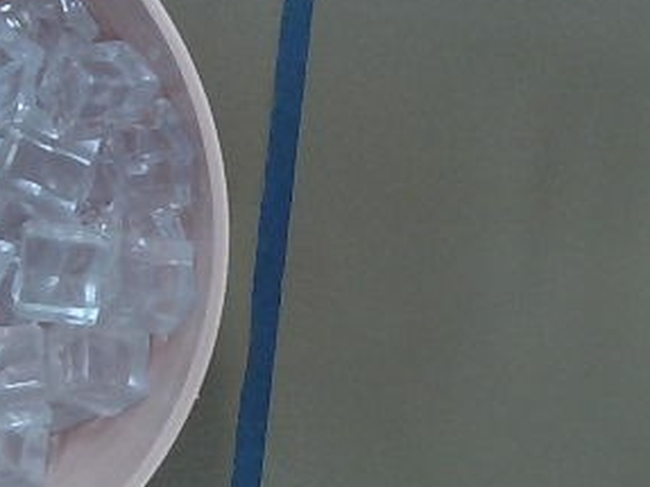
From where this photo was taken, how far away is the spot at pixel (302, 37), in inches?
about 13.6 in
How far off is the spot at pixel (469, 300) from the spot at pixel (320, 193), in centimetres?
about 6.1 cm
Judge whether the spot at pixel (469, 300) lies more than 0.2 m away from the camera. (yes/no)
yes
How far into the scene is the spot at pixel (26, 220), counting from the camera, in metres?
about 0.294 m
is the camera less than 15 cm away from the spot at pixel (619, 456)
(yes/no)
no
